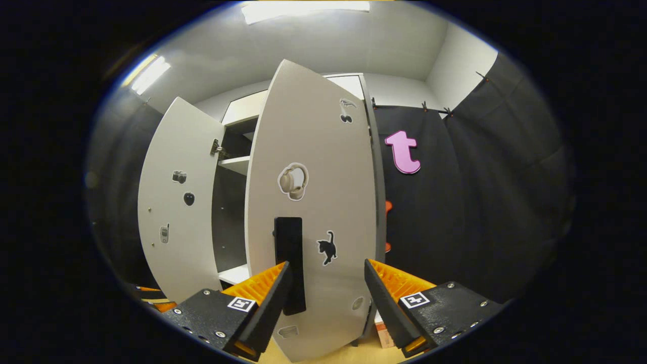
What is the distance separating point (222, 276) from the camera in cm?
40.6

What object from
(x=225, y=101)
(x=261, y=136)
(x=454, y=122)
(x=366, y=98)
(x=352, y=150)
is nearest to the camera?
(x=261, y=136)

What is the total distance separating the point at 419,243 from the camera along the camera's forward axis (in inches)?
26.59

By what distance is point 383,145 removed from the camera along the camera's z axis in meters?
0.850

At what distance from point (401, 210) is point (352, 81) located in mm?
689

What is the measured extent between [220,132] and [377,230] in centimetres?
60.5

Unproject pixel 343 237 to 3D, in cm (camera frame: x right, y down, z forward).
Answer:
(3.2, 9.8, 25.4)

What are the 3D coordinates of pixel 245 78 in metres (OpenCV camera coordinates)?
(-1.066, -1.646, 1.517)

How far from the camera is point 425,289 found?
0.224 feet

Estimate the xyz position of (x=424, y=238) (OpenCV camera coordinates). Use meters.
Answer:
(0.510, 0.307, 0.674)

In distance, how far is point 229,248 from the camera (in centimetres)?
50.8

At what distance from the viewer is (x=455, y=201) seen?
66.0 cm

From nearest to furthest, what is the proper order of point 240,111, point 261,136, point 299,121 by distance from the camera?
1. point 261,136
2. point 299,121
3. point 240,111

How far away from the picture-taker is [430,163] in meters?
0.755

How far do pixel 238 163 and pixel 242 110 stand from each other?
0.766ft

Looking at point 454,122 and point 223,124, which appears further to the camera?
point 454,122

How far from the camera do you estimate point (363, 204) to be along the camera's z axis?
29.9 centimetres

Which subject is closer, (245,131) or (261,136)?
(261,136)

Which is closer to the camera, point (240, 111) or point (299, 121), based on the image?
point (299, 121)

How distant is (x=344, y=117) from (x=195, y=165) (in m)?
0.446

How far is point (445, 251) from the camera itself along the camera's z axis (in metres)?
0.612

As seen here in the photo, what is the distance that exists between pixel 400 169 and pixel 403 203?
0.676ft

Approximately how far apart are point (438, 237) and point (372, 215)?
2.102 ft
